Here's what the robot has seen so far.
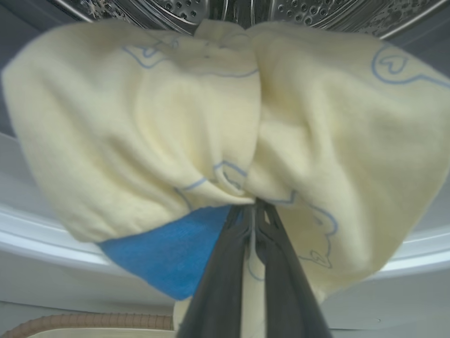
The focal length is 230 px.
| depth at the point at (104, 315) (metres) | 0.223 |
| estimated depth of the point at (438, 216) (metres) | 0.110 |
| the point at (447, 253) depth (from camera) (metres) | 0.119 |
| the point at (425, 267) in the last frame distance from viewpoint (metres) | 0.126 |
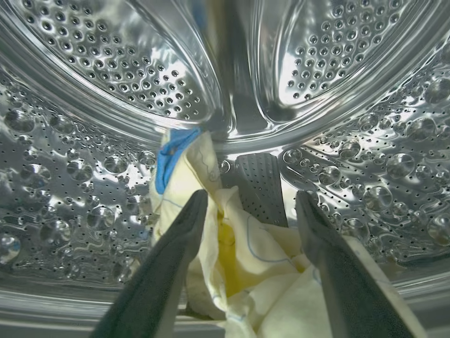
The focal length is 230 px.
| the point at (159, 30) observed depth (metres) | 0.242 |
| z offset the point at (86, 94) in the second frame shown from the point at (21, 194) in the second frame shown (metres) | 0.079 |
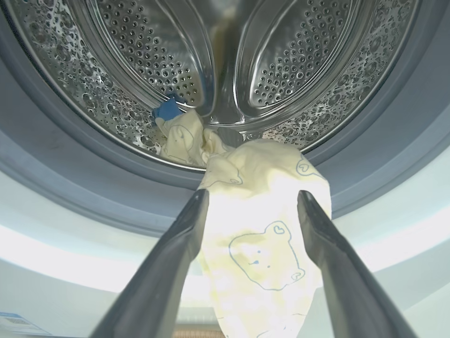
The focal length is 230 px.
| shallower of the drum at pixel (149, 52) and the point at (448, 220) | point at (448, 220) |
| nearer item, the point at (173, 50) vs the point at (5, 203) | point at (5, 203) |
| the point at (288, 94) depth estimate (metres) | 0.458 |
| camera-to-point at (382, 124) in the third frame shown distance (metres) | 0.165 |
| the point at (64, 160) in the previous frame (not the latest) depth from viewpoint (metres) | 0.256 |
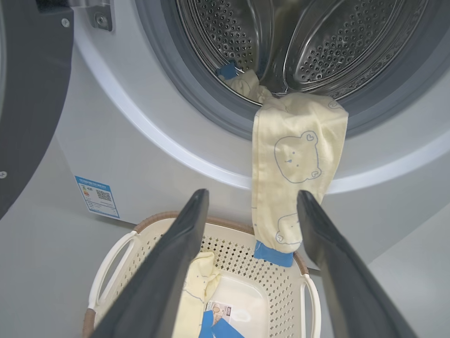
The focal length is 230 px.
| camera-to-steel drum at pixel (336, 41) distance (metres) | 0.492 |
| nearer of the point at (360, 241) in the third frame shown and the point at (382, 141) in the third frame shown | point at (382, 141) in the third frame shown |
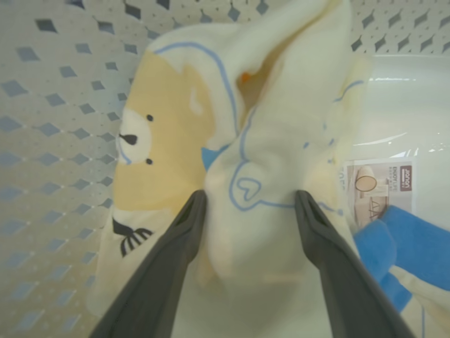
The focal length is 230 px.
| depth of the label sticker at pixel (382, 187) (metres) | 0.130 |
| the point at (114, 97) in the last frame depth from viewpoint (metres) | 0.117 |
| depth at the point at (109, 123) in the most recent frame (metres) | 0.125 |
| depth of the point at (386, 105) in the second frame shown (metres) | 0.236 |
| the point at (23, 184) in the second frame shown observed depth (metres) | 0.221 |
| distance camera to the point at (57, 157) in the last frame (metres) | 0.109 |
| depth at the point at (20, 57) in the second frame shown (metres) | 0.249 |
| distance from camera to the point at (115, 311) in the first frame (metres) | 0.228 |
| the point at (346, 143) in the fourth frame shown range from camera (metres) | 0.290 |
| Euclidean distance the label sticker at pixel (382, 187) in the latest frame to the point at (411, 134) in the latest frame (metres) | 0.036 |
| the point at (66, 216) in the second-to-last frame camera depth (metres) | 0.517 |
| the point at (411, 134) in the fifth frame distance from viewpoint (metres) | 0.123 |
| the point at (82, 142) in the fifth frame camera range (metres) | 0.117 |
